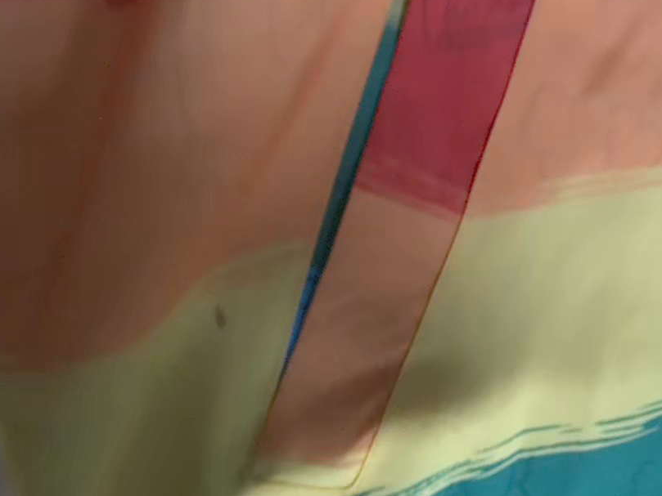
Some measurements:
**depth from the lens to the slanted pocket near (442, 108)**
4.1in

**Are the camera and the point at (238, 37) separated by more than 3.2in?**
yep

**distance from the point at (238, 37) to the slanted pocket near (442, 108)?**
1.5in

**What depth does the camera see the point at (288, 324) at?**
4.7in

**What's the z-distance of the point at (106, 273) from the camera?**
4.4in

